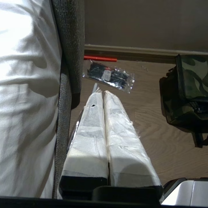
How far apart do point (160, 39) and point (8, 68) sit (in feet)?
2.339

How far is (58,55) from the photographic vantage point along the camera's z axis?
40.2 centimetres

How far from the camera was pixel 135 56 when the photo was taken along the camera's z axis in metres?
0.876

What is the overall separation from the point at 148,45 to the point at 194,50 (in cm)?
19.9

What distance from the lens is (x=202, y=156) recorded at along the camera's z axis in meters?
0.761

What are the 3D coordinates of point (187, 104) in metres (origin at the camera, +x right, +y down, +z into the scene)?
(0.285, 0.003, 0.673)

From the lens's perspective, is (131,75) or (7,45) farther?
(131,75)

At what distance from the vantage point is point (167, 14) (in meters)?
0.678

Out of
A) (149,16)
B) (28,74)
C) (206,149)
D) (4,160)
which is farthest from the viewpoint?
(206,149)

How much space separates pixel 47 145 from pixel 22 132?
0.114 meters

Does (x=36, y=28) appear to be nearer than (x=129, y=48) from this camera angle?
Yes

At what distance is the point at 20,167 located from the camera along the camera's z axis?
212mm

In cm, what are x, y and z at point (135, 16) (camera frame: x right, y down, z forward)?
(11.2, -31.1, 68.6)

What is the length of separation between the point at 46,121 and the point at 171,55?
2.394 feet

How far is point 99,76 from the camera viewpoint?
2.783 ft

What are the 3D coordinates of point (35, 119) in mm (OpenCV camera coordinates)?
(-96, 22, 253)

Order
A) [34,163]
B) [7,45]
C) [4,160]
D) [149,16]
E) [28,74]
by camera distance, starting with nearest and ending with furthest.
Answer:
[4,160] < [7,45] < [28,74] < [34,163] < [149,16]

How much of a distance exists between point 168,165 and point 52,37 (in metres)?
0.634

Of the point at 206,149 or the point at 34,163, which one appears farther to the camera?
the point at 206,149

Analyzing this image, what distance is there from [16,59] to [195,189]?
0.482 m

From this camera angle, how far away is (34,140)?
26.3cm

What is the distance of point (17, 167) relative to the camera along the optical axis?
0.658ft

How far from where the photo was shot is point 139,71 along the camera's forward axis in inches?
34.52
